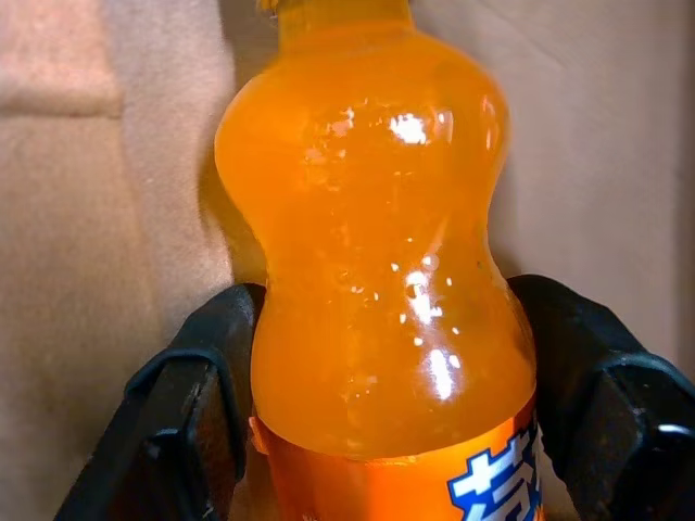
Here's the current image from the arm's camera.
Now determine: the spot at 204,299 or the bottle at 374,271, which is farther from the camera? The spot at 204,299
